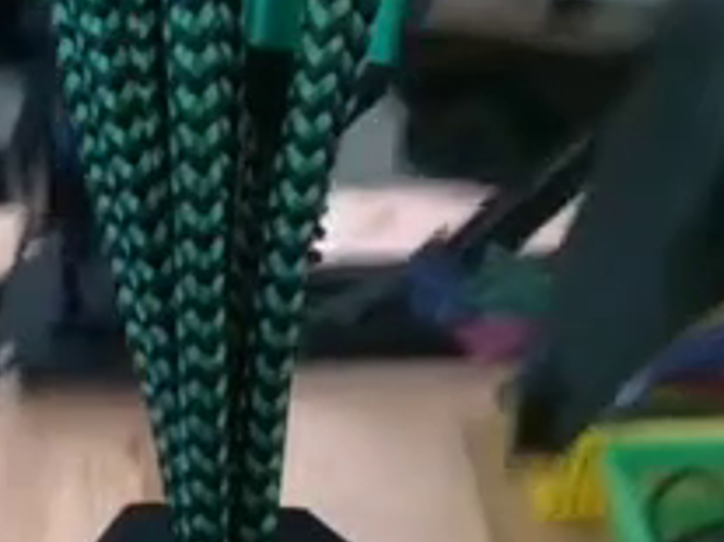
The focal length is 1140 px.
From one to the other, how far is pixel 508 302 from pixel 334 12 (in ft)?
1.307

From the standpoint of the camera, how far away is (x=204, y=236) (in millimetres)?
86

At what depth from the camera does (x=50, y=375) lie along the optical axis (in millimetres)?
554

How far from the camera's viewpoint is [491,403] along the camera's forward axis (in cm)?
56.3

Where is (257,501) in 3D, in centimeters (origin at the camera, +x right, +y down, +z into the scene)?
(-0.8, 1.8, 8.9)

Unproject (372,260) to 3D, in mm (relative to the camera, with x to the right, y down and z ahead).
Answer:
(3, -5, 645)

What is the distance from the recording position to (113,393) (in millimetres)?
561

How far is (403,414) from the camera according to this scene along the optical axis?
0.555 meters

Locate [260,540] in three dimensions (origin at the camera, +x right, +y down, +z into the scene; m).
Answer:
(-0.008, 0.021, 0.089)

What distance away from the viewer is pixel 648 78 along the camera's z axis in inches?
4.96

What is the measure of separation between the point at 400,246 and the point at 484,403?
0.480ft

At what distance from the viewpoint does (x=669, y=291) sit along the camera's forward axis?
116 millimetres

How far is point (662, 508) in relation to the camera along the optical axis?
1.470 feet

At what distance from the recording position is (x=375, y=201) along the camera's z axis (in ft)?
2.401
